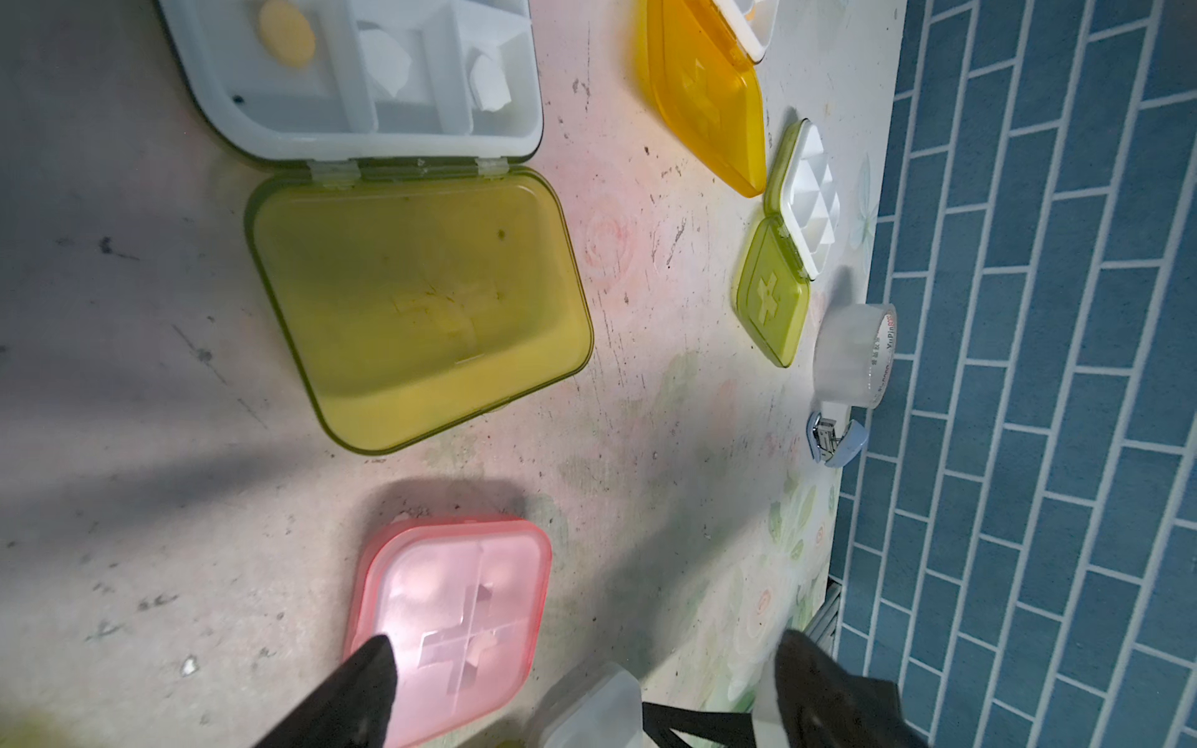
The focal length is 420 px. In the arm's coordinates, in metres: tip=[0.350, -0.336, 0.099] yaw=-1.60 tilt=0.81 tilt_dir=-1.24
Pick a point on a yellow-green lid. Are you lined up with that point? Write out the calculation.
Yellow-green lid: pixel (421, 278)
Going straight down, the gripper lands at: (445, 529)
Gap right in the picture ≈ 0.003 m
Gap up in the picture ≈ 0.077 m
Picture right, in the arm's axes = (cos(yaw), sin(yaw)) = (cos(-1.60), sin(-1.60)) = (-0.029, -1.000)
Picture up, in the arm's axes = (-sin(yaw), cos(yaw)) = (1.000, -0.029)
Move = gap right · picture right + gap up · picture up = 0.003 · (-0.029, -1.000) + 0.077 · (1.000, -0.029) = (0.077, -0.005) m
New position = tip + move = (0.350, -0.336) + (0.077, -0.005) = (0.427, -0.341) m
Distance to move = √(0.077² + (-0.005)²) = 0.077 m
Lined up (within 0.02 m)? 0.077 ≥ 0.02, so no
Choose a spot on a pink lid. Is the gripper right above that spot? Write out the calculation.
Pink lid: pixel (451, 590)
Going straight down, the gripper lands at: (445, 529)
Gap right in the picture ≈ 0.000 m
Gap up in the picture ≈ -0.020 m
Picture right, in the arm's axes = (cos(yaw), sin(yaw)) = (cos(-1.60), sin(-1.60)) = (-0.029, -1.000)
Picture up, in the arm's axes = (-sin(yaw), cos(yaw)) = (1.000, -0.029)
Move = gap right · picture right + gap up · picture up = 0.000 · (-0.029, -1.000) + (-0.020) · (1.000, -0.029) = (-0.020, 0.001) m
New position = tip + move = (0.350, -0.336) + (-0.020, 0.001) = (0.330, -0.335) m
Distance to move = √((-0.020)² + 0.001²) = 0.02002 m
Lined up (within 0.02 m)? 0.02002 ≥ 0.02, so no
